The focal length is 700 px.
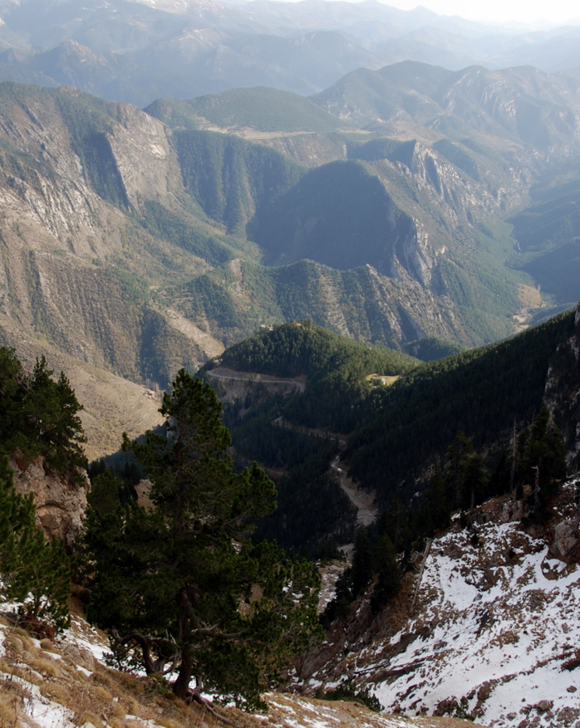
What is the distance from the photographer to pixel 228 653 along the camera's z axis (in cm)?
2064

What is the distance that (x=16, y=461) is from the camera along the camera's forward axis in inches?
1992

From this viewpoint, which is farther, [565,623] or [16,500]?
[565,623]

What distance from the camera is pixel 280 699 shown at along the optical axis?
112 feet

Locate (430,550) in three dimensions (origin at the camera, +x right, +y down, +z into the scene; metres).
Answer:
(13.36, 18.16, 68.96)

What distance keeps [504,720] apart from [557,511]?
20.4 meters

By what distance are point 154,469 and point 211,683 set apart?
6.59 meters

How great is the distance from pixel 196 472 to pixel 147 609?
193 inches

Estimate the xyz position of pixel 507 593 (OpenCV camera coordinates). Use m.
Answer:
(17.61, 19.00, 59.27)

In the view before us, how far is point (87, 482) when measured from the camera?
62.0 m

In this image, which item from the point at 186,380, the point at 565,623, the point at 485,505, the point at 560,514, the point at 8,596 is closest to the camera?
the point at 186,380

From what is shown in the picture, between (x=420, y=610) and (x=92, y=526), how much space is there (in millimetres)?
48314

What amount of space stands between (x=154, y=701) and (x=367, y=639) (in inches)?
2006

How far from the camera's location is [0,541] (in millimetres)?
25955

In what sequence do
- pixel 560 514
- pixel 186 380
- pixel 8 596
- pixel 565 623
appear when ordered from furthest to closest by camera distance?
pixel 560 514 > pixel 565 623 > pixel 8 596 > pixel 186 380

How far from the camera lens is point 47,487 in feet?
174

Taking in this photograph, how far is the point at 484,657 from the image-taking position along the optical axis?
5398 cm

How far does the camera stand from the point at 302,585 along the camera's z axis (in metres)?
20.8

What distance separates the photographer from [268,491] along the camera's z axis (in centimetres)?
2118

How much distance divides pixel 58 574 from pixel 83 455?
31302 millimetres

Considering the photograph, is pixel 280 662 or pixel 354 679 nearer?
pixel 280 662

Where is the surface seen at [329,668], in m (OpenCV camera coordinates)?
(3.48, 28.28, 64.93)

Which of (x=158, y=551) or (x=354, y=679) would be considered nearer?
(x=158, y=551)
